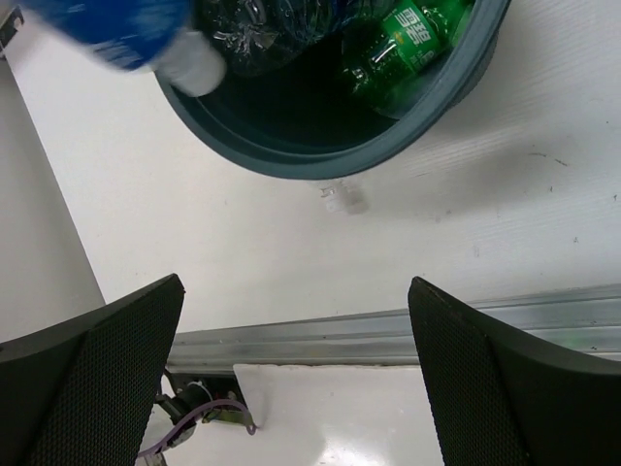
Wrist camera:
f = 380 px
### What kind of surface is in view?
It is a white, slightly scuffed surface with a metal strip along it.

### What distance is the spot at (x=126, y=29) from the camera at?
I'd estimate 0.183 m.

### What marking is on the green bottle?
White lettering on a green label

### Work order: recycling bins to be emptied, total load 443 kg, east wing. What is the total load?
443 kg

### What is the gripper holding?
Nothing

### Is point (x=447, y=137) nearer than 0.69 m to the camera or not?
yep

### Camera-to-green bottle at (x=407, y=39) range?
Approximately 0.350 m.

